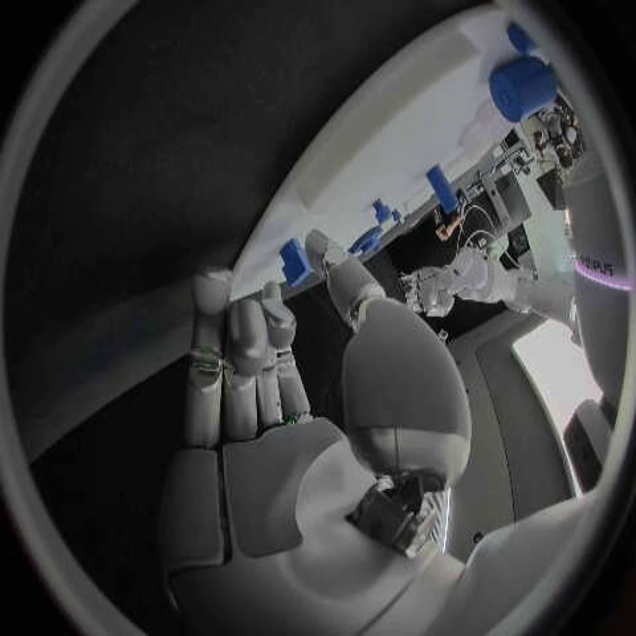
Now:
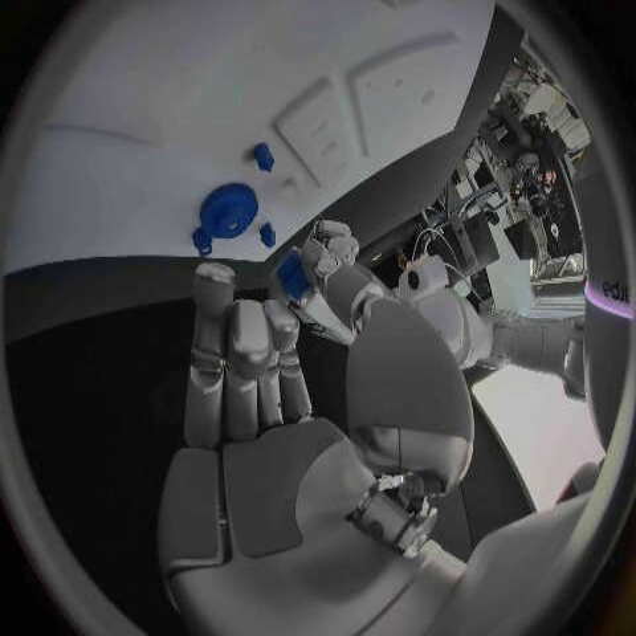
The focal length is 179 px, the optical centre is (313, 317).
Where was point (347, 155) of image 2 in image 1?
[423, 199]
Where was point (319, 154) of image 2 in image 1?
[412, 206]
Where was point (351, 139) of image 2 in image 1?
[427, 194]
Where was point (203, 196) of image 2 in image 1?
[357, 238]
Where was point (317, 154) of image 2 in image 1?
[411, 207]
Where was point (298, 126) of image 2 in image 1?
[410, 203]
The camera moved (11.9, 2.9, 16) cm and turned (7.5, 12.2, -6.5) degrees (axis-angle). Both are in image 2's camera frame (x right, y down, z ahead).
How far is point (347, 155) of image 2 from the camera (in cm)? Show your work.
Same point in image 1: (423, 199)
Lens distortion: too large to triangulate
Depth by eye ≈ 16.8 cm
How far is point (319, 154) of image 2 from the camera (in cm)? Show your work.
Same point in image 1: (412, 206)
Lens distortion: too large to triangulate
Depth by eye ≈ 14.9 cm
